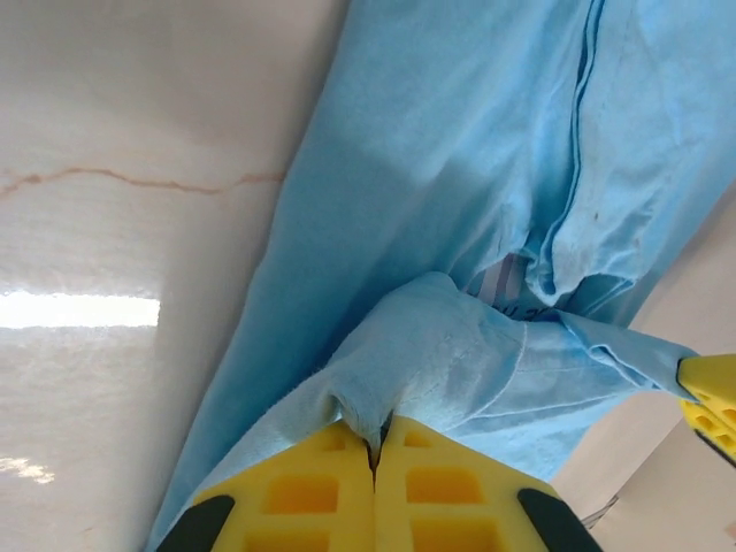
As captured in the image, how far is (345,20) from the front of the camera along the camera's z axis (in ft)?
0.35

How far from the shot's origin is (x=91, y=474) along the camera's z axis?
145 millimetres

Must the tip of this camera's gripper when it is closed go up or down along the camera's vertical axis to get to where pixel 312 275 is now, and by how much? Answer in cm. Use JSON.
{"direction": "up", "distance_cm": 3.5}

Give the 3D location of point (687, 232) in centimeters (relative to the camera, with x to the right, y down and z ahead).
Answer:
(18.5, -2.5, 25.9)

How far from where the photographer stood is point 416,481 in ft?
0.23

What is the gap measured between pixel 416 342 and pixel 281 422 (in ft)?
0.14

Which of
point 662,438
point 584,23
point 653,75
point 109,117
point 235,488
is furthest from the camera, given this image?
point 662,438

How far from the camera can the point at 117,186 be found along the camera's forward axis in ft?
0.34

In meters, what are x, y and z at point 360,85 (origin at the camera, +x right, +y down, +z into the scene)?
(-0.002, -0.048, 0.115)

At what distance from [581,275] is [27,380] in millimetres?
204

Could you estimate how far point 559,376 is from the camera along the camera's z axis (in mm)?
211

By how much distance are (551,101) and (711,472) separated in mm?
688

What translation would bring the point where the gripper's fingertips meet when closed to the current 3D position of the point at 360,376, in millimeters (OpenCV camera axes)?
(-3, -13, 6)

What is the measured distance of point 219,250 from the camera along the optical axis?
0.406ft

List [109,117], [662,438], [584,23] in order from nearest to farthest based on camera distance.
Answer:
[109,117], [584,23], [662,438]

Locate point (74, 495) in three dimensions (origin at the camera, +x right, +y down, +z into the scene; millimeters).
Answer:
(-96, 72, 146)

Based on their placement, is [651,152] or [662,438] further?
[662,438]

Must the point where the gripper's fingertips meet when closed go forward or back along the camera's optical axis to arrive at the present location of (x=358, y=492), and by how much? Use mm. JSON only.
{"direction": "back", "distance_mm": 30}

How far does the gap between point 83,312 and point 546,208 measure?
0.16 metres

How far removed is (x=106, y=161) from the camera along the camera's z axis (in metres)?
0.10

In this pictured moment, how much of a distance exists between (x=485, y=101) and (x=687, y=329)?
1.189 feet

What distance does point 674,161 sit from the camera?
20.6 centimetres

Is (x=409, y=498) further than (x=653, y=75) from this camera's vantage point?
No

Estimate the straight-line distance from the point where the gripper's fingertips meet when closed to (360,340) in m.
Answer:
0.03

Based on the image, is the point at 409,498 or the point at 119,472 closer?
the point at 409,498

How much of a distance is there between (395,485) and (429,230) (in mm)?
98

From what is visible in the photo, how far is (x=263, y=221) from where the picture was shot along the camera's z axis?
126 millimetres
